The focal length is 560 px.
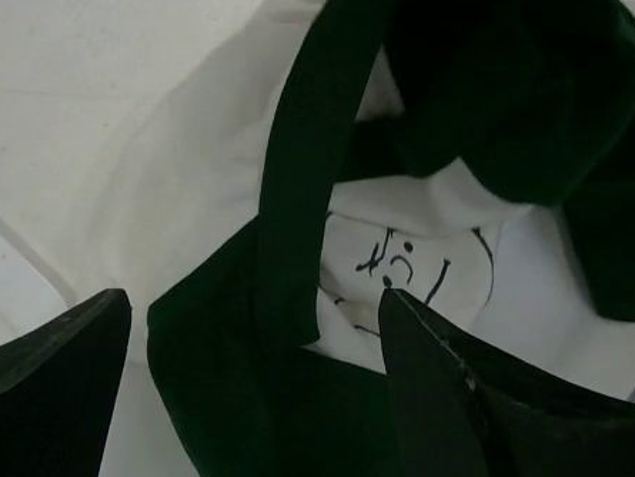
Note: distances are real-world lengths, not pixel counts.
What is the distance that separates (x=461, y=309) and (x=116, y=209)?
182 millimetres

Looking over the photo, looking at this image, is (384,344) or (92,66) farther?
(92,66)

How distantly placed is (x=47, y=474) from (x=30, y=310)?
8.31 inches

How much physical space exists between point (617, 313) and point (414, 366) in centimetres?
25.0

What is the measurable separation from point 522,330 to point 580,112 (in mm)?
160

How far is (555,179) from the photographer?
0.203 metres

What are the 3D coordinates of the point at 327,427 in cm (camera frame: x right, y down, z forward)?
(0.4, 7.7, 22.7)

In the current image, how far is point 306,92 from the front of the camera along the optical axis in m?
0.189

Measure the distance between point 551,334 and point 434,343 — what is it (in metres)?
0.247

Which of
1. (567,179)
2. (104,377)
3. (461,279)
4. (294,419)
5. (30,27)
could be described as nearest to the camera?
(104,377)

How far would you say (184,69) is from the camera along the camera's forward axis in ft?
0.960

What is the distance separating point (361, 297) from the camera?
0.805 ft

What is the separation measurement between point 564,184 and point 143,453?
0.254 m

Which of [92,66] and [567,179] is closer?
[567,179]

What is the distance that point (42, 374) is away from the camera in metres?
0.092

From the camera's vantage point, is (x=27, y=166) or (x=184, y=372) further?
(x=27, y=166)

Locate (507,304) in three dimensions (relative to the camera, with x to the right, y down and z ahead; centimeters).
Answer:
(10.5, 3.7, 31.9)

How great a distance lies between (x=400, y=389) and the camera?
0.124 m

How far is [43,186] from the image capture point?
0.954 feet

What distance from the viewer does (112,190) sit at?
0.293 meters

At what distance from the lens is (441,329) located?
11.2 cm

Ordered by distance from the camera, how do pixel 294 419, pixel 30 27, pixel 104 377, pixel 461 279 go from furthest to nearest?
pixel 30 27 → pixel 461 279 → pixel 294 419 → pixel 104 377

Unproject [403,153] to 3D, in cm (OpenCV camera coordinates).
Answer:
(3.2, -3.2, 21.2)
